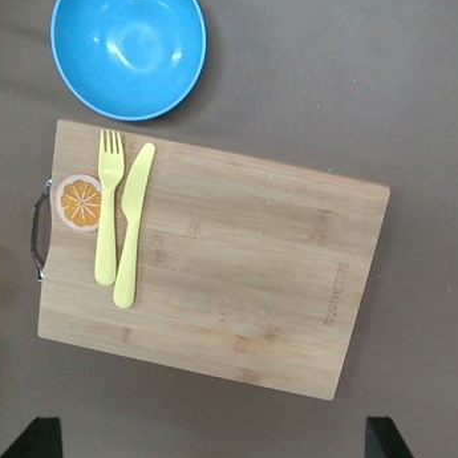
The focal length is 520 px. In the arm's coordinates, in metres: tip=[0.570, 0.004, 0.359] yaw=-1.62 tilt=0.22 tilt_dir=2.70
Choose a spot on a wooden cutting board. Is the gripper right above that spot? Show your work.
Wooden cutting board: at (256, 247)
Where the gripper would land: (266, 194)
Gap right in the image ≈ -0.010 m
Gap up in the image ≈ -0.054 m
Image right, in the arm's axes = (cos(yaw), sin(yaw)) = (cos(-1.62), sin(-1.62)) = (-0.049, -0.999)
Image up, in the arm's axes = (-sin(yaw), cos(yaw)) = (0.999, -0.049)
Move = gap right × image right + gap up × image up = -0.010 × (-0.049, -0.999) + (-0.054) × (0.999, -0.049) = (-0.053, 0.013) m
Goal = tip + move = (0.570, 0.004) + (-0.053, 0.013) = (0.517, 0.017) m
Distance to move = √((-0.053)² + 0.013²) = 0.055 m
Lined up (within 0.02 m)? 0.055 ≥ 0.02, so no
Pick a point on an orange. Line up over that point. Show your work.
Orange: at (78, 191)
Where the gripper would land: (266, 194)
Gap right in the image ≈ -0.187 m
Gap up in the image ≈ 0.005 m
Image right, in the arm's axes = (cos(yaw), sin(yaw)) = (cos(-1.62), sin(-1.62)) = (-0.049, -0.999)
Image up, in the arm's axes = (-sin(yaw), cos(yaw)) = (0.999, -0.049)
Move = gap right × image right + gap up × image up = -0.187 × (-0.049, -0.999) + 0.005 × (0.999, -0.049) = (0.014, 0.187) m
Goal = tip + move = (0.570, 0.004) + (0.014, 0.187) = (0.584, 0.191) m
Distance to move = √(0.014² + 0.187²) = 0.188 m
Lined up to begin with (within 0.02 m)? 0.188 ≥ 0.02, so no
